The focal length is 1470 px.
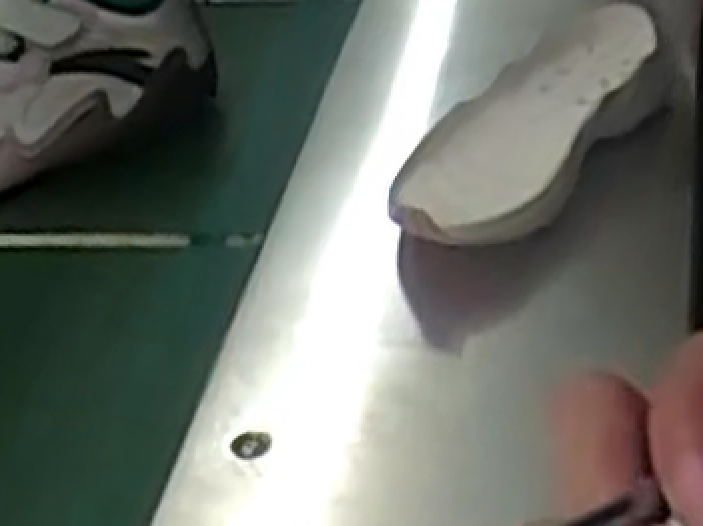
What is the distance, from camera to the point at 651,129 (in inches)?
32.84

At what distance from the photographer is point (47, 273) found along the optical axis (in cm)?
85.8

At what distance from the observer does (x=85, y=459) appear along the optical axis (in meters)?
0.864

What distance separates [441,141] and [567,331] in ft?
0.415

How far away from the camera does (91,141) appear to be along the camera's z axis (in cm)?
94.0

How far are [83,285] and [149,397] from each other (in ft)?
0.245

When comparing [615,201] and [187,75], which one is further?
[187,75]

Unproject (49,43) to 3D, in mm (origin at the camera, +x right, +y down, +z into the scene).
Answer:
(-173, -126, 867)

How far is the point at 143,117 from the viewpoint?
940 millimetres

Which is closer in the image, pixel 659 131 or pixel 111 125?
pixel 659 131

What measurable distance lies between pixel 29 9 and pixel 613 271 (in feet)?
1.185

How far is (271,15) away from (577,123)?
32.9 cm

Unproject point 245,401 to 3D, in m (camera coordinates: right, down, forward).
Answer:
(-0.050, 0.065, 0.692)

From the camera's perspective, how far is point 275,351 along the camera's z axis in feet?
2.355

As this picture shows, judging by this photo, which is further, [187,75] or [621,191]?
[187,75]

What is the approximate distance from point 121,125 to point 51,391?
179 millimetres

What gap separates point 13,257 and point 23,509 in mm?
147

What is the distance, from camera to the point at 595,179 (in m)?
0.815

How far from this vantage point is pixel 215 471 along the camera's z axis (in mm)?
669

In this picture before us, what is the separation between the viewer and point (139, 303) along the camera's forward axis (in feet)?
2.781

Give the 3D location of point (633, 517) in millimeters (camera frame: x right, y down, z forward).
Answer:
(44, 40, 226)
